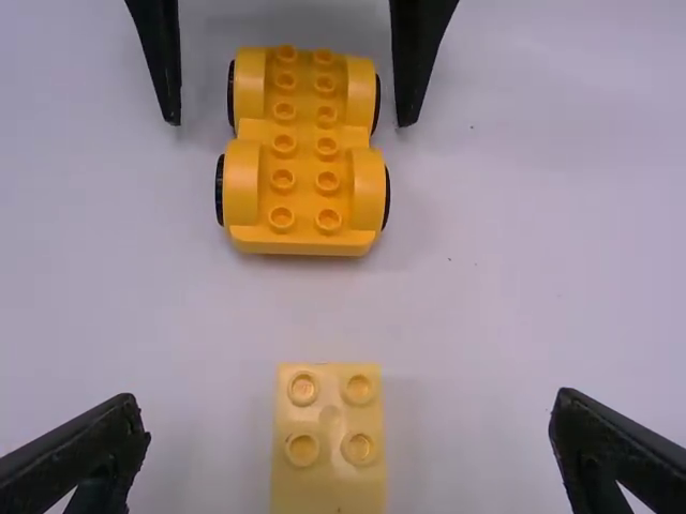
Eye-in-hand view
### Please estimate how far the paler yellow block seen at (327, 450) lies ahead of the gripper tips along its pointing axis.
0.011 metres

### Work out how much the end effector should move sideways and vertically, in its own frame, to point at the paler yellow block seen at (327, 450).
0.005 metres left; 0.025 metres down

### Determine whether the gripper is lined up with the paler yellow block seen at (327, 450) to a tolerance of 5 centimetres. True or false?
true

